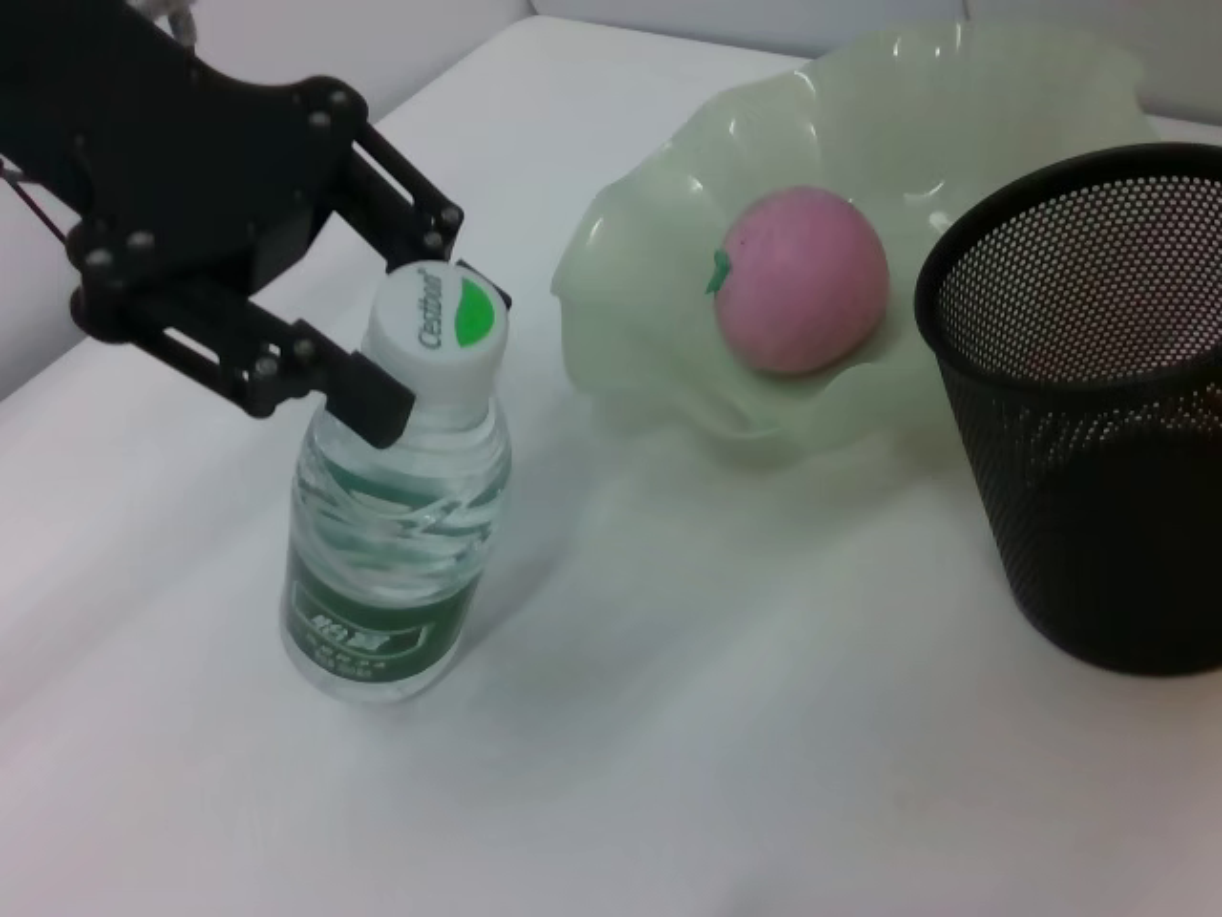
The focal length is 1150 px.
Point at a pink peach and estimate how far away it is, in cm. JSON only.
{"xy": [802, 277], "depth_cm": 39.1}
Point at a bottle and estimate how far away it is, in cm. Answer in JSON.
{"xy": [392, 554], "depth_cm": 31.5}
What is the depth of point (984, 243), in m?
0.286
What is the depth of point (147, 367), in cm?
67.7
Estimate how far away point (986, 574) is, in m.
0.336
